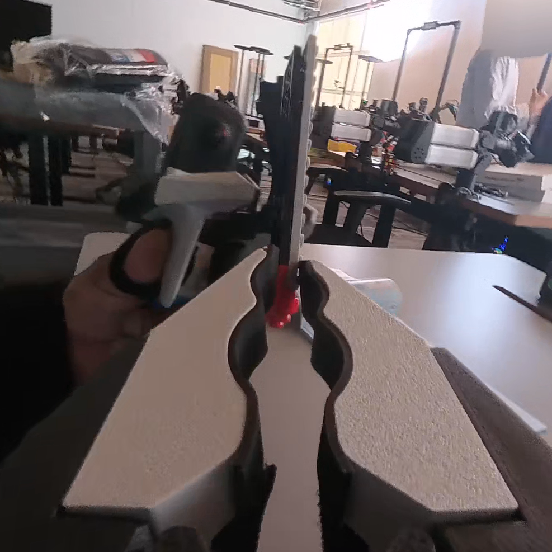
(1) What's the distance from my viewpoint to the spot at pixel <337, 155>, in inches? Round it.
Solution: Looks like 89 in.
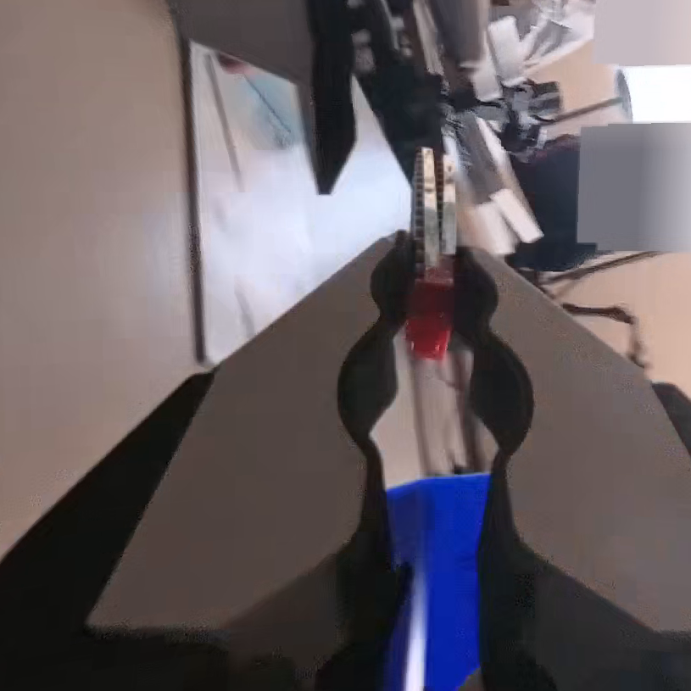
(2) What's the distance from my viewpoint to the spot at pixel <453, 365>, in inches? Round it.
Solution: Looks like 32 in.
